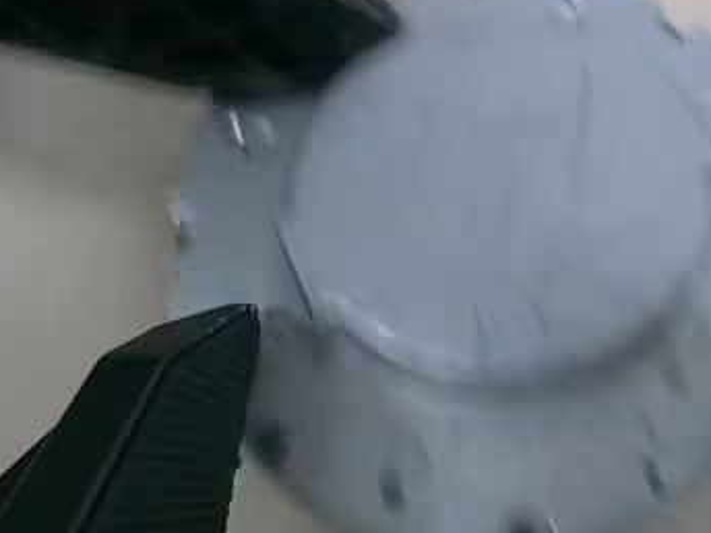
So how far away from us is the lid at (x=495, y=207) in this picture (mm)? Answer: That's 101 mm.
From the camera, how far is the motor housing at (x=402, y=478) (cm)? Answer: Somewhere near 9.3 cm.
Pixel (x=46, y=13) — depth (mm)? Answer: About 107 mm from the camera.
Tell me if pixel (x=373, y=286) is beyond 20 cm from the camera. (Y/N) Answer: N
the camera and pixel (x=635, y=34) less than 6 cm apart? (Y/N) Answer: N
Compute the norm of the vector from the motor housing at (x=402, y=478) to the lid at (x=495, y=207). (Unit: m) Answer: Around 0.035 m, point to point.
